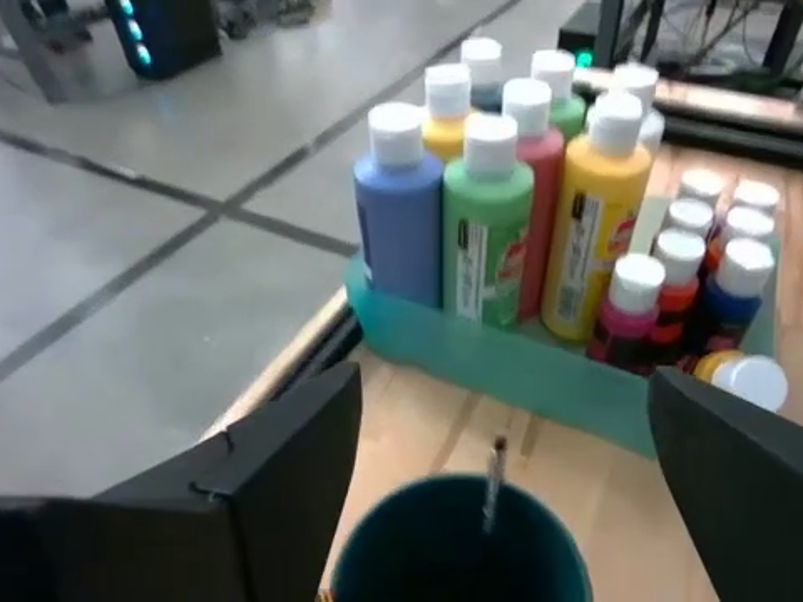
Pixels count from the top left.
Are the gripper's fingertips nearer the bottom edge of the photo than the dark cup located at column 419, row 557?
no
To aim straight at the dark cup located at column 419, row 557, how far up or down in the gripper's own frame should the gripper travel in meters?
0.104 m down
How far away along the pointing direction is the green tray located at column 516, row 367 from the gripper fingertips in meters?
0.189 m
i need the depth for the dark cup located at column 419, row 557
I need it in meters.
0.204 m
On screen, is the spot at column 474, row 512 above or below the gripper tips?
below
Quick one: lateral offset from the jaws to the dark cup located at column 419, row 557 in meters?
0.025 m to the left
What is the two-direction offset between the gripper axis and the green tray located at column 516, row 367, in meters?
0.023 m to the right, then 0.087 m down
